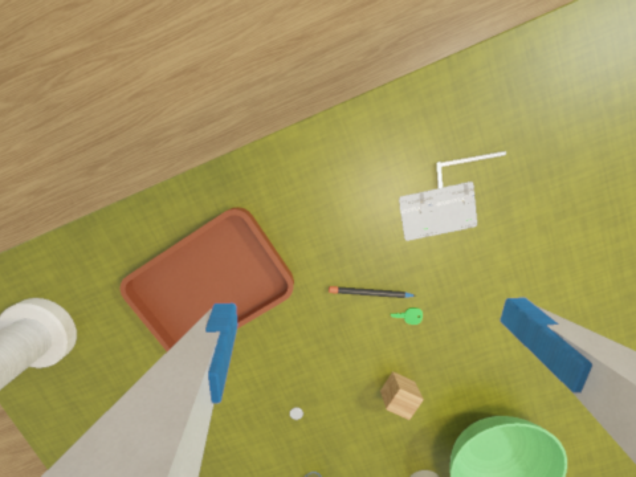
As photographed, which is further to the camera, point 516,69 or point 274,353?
point 274,353

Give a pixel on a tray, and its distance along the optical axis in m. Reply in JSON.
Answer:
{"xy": [208, 277], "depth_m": 0.399}

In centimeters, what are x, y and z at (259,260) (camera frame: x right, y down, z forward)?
(-7.5, 2.8, 39.7)

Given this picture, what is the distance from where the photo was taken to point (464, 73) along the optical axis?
1.191 feet

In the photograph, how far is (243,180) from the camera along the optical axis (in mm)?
377

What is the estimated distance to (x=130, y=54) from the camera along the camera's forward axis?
44.45 inches

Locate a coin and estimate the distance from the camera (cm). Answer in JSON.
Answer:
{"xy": [296, 412], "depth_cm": 45.1}

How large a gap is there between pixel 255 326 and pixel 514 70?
16.53 inches

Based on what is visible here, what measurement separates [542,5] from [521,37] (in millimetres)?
1140

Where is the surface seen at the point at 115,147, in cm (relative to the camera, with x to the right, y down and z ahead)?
(-78.0, -34.5, 119.8)

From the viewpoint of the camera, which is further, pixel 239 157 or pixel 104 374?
pixel 104 374

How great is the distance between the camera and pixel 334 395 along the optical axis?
45.0 centimetres

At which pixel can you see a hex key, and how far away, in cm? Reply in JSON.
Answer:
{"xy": [463, 160], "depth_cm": 38.0}

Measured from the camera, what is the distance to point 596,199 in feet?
1.322

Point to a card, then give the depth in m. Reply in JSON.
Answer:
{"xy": [439, 211], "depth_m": 0.396}

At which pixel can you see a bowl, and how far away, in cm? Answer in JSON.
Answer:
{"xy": [508, 451], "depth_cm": 47.8}

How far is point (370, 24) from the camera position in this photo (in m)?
1.152

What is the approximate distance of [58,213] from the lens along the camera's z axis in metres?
1.244

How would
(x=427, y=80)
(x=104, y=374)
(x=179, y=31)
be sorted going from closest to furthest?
(x=427, y=80) → (x=104, y=374) → (x=179, y=31)

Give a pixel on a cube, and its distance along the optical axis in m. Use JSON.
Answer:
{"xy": [400, 395], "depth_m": 0.414}

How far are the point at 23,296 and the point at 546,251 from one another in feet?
2.166

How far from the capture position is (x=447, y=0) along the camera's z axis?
3.768ft

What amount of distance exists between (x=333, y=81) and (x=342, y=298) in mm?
1005
